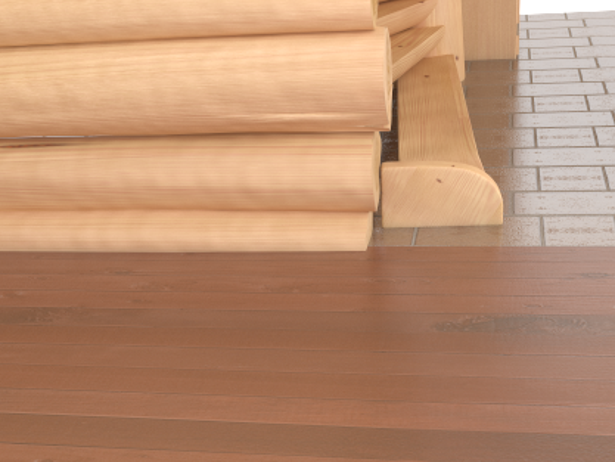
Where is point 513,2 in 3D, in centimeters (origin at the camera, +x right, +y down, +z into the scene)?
(138, -154, 930)

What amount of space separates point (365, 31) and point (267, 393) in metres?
1.79

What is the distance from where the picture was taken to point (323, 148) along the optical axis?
18.1 feet

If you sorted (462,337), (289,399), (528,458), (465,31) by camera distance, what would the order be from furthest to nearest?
1. (465,31)
2. (462,337)
3. (289,399)
4. (528,458)

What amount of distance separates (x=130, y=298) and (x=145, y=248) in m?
0.58

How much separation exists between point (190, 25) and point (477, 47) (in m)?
4.37

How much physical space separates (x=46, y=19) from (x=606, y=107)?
12.0 ft

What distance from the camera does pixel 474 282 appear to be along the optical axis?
5.10 meters

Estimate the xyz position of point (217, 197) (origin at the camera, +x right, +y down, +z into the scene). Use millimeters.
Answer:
(-382, -144, 5587)

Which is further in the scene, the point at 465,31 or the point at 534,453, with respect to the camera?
the point at 465,31

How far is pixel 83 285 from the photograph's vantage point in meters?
5.24

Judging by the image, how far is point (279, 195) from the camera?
5.54 m

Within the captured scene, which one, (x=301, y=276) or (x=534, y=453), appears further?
(x=301, y=276)

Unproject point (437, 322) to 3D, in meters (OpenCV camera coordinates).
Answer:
(0.45, 0.33, 4.72)

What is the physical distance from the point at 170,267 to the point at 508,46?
4635mm

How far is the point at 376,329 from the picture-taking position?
15.3 feet

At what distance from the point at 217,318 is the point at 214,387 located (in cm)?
63

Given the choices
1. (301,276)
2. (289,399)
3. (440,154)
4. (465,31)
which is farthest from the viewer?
(465,31)

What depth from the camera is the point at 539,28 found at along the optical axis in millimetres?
10519

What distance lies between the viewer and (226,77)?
17.7 ft

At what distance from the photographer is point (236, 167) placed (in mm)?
5545

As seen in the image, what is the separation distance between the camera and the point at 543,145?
23.2ft

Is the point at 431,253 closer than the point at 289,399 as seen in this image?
No
